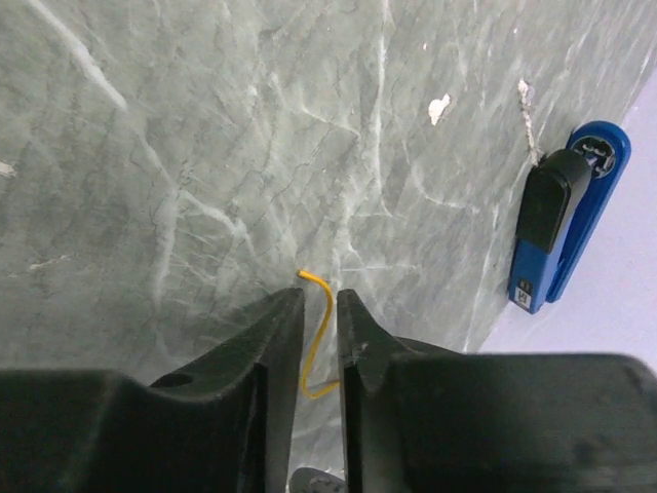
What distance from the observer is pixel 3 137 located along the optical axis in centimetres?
7.3

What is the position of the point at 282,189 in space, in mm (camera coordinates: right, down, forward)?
(-13, -16, 125)

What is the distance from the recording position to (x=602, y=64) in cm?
27.2

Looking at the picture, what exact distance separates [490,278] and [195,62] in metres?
0.268

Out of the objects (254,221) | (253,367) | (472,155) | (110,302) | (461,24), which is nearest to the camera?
(253,367)

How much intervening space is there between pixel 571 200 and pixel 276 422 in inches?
9.37

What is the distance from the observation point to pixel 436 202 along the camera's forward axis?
197 mm

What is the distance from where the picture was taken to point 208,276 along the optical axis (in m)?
0.120

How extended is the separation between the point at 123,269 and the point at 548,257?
0.277 meters

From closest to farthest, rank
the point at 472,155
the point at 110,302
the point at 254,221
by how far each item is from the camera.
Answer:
the point at 110,302
the point at 254,221
the point at 472,155

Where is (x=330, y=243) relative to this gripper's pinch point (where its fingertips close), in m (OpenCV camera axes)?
(0.004, -0.019, 0.004)

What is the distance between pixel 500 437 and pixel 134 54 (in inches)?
3.33

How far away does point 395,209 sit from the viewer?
0.174m

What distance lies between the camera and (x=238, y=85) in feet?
0.327

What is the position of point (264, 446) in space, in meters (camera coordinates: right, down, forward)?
(-0.011, 0.033, 0.074)

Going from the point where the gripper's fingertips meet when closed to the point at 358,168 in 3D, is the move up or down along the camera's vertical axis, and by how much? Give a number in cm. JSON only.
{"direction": "up", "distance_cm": 4.3}

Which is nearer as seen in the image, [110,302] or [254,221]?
[110,302]

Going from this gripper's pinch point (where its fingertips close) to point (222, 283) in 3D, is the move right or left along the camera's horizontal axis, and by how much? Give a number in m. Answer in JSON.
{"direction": "left", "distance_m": 0.026}

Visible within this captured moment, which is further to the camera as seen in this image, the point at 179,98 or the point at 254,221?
the point at 254,221

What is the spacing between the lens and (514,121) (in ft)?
0.710

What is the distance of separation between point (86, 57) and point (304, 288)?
0.098 meters

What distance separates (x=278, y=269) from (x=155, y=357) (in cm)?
4.3

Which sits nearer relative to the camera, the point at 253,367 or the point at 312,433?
the point at 253,367

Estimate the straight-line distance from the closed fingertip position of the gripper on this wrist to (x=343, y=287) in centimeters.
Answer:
2.5

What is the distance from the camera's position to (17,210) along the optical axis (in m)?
0.080

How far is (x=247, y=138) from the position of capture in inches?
4.27

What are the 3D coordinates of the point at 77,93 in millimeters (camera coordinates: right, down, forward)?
(-44, -27, 78)
